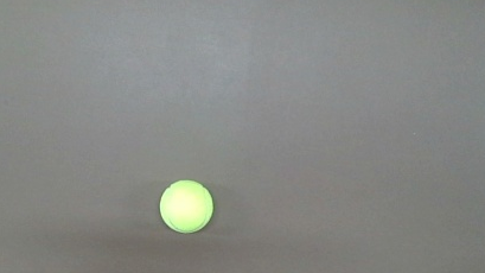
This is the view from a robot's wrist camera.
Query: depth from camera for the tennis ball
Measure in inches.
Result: Maybe 21.9 inches.
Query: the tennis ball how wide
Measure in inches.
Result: Somewhere near 2.5 inches.
